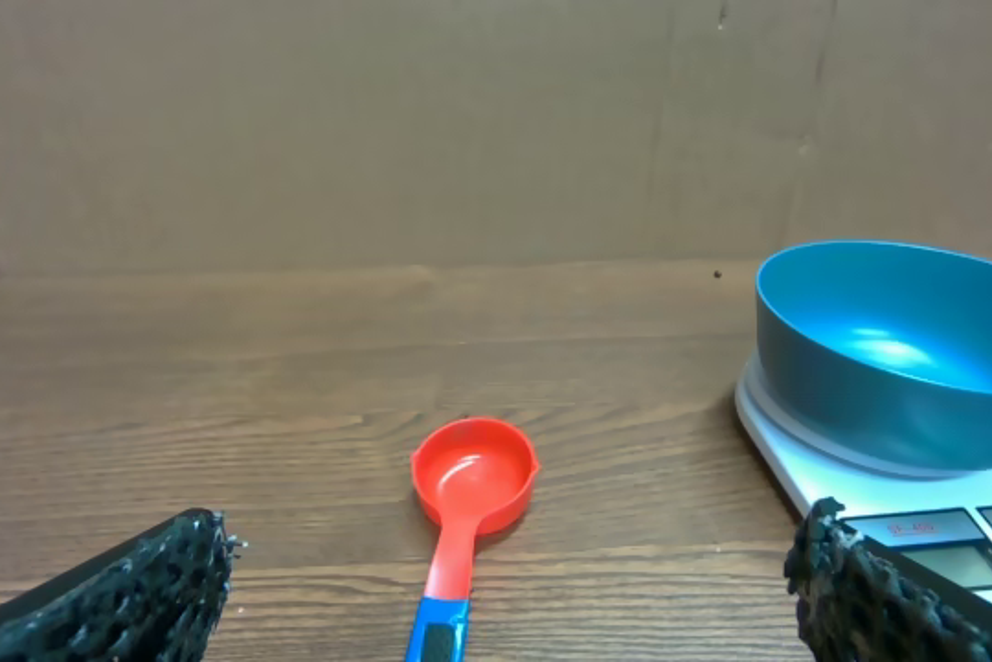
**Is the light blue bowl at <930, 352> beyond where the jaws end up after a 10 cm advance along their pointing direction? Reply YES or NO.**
YES

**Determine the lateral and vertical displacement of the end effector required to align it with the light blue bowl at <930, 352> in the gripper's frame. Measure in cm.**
right by 26.0 cm, then down by 10.3 cm

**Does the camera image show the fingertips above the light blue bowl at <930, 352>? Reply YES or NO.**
NO

